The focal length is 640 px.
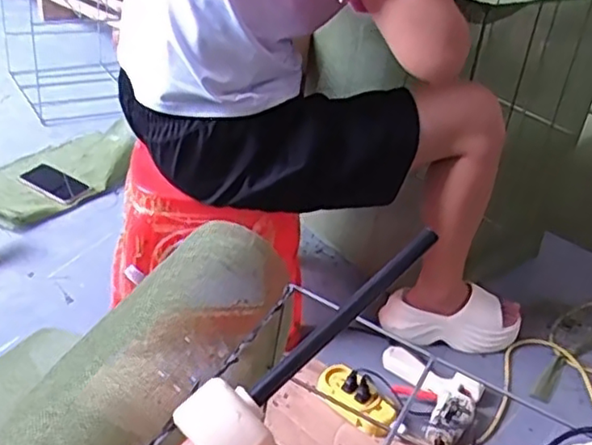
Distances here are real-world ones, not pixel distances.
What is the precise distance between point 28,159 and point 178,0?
92.4 centimetres

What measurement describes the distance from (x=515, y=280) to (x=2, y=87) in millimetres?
1472

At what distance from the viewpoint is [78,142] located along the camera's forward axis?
1.63 meters

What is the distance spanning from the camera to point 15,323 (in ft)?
3.55

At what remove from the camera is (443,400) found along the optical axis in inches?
38.97

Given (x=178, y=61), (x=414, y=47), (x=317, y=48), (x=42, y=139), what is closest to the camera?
(x=414, y=47)

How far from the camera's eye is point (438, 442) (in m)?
0.92

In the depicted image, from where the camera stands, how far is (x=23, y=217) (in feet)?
4.22

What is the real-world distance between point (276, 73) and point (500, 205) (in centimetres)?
117.8

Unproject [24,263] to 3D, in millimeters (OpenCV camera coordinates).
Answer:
(-500, 75, 1192)

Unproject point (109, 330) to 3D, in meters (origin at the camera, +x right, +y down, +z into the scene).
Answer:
(-0.142, 0.082, 0.491)

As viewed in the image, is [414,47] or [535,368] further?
[535,368]

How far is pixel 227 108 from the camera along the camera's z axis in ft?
2.71

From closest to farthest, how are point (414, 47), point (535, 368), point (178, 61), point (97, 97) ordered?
point (414, 47)
point (178, 61)
point (535, 368)
point (97, 97)

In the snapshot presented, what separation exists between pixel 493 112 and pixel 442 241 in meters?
0.24

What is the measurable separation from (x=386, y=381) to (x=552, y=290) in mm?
596

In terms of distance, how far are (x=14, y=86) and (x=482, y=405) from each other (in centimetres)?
152.9

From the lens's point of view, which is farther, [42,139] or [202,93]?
[42,139]

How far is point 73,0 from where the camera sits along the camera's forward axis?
7.496 ft

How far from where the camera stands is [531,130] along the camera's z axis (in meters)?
1.58

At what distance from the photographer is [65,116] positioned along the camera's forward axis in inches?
67.26

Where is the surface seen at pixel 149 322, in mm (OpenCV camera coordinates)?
(-109, 74, 480)

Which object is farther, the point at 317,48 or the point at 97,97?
the point at 97,97
